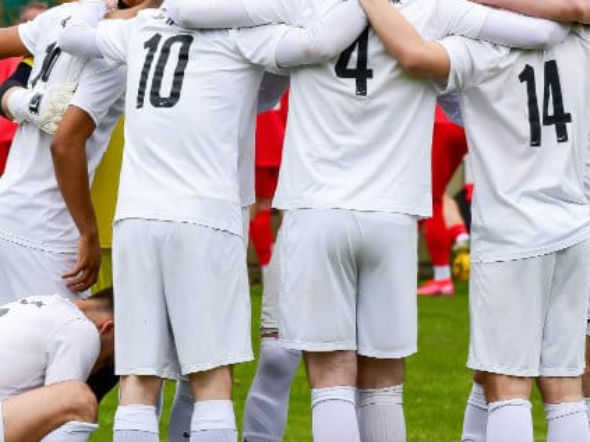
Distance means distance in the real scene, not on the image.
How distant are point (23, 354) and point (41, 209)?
4.33 feet

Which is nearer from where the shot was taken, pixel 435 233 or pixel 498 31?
pixel 498 31

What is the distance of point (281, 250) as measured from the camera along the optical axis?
14454 millimetres

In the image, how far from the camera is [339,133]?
46.3 ft

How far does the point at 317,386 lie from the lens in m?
14.3

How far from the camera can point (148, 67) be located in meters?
14.4

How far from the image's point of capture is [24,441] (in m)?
14.5

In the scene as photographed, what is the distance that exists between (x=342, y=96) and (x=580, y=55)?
0.84 m

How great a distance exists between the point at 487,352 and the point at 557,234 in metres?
0.47

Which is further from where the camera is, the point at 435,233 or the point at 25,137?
the point at 435,233

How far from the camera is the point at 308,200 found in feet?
46.3

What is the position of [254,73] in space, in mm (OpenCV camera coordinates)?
(-134, -490, 14461)

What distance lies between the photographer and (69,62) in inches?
627

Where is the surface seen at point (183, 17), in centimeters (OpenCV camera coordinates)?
(-36, -66, 1424)

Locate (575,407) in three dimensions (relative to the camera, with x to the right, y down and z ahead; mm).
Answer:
(931, 621, 14470)

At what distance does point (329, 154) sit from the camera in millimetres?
14112

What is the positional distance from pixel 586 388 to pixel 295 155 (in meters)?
1.59

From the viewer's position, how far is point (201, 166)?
1428 cm

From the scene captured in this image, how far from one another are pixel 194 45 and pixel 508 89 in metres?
1.04

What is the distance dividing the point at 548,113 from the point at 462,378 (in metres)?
12.2
